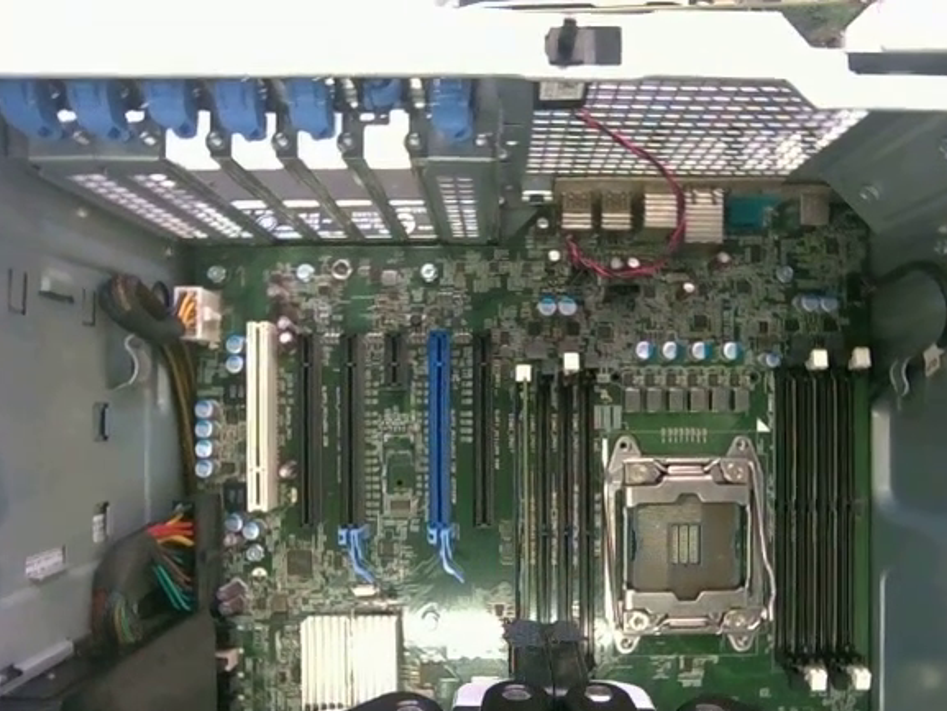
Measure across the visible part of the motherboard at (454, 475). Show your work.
Real span ~ 31.8 cm
Endpoints: (199, 477), (865, 474)
Apparent span = sqrt((865 - 199)**2 + (477 - 474)**2) = 666 px
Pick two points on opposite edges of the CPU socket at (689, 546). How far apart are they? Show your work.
Real span ~ 8.3 cm
Endpoints: (689, 457), (689, 633)
Apparent span = 633 - 457 = 176 px
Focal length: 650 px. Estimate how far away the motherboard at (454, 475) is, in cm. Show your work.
Distance = focal length * real span / apparent span = 650 * 31.8 / 666 = 31.0 cm
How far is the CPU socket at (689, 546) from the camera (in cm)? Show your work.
Distance = focal length * real span / apparent span = 650 * 8.3 / 176 = 30.7 cm
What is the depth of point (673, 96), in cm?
20.1
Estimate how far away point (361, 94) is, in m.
0.193
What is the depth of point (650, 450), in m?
0.309
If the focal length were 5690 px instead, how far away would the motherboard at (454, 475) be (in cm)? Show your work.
Distance = focal length * real span / apparent span = 5690 * 31.8 / 666 = 271.7 cm
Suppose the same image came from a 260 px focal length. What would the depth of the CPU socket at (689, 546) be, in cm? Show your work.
Distance = focal length * real span / apparent span = 260 * 8.3 / 176 = 12.3 cm
